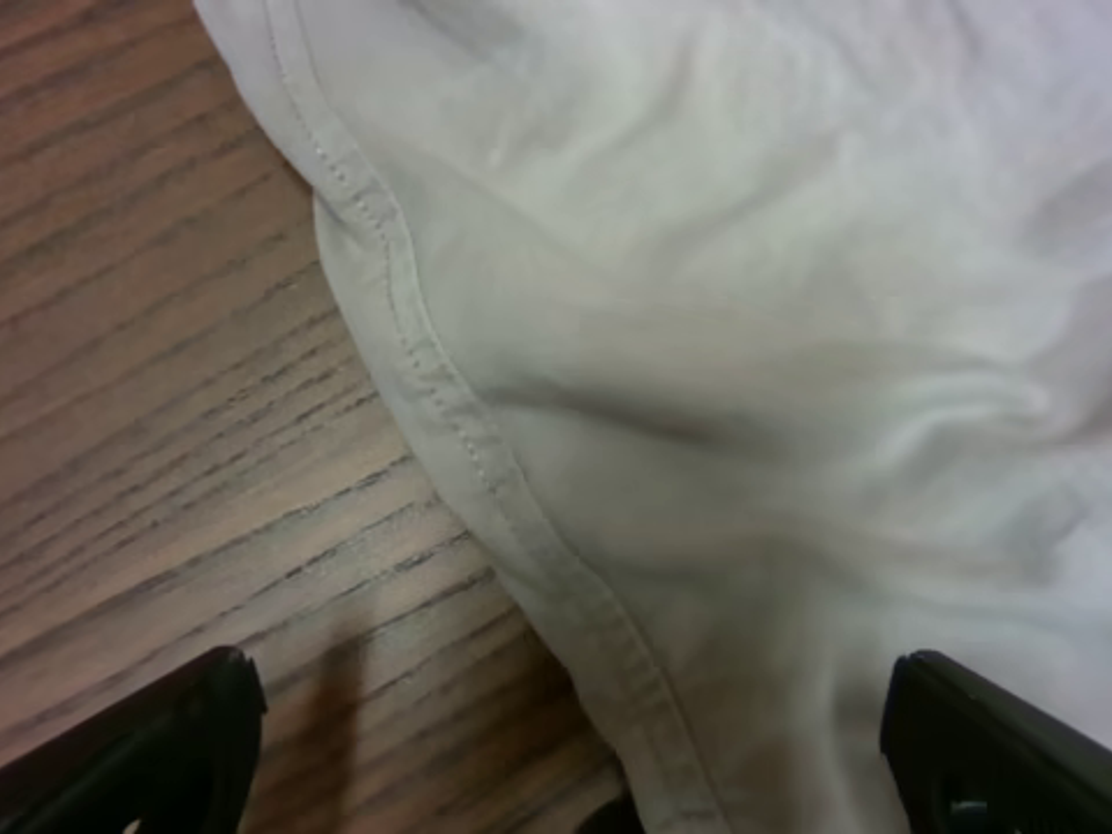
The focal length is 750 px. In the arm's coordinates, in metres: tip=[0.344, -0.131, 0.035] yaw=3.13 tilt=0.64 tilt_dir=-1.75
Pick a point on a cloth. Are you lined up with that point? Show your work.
Cloth: pixel (823, 279)
Where the gripper would land, going straight down: (543, 654)
Gap right in the picture: about 0.049 m
Gap up in the picture: about 0.069 m
Picture right, in the arm's axes = (cos(yaw), sin(yaw)) = (cos(3.13), sin(3.13)) = (-1.000, 0.012)
Picture up, in the arm's axes = (-sin(yaw), cos(yaw)) = (-0.012, -1.000)
Move = gap right * picture right + gap up * picture up = 0.049 * (-1.000, 0.012) + 0.069 * (-0.012, -1.000) = (-0.050, -0.068) m
New position = tip + move = (0.344, -0.131) + (-0.050, -0.068) = (0.294, -0.199) m
Distance to move = sqrt((-0.050)^2 + (-0.068)^2) = 0.084 m
Lined up (within 0.02 m)? 0.084 >= 0.02, so no
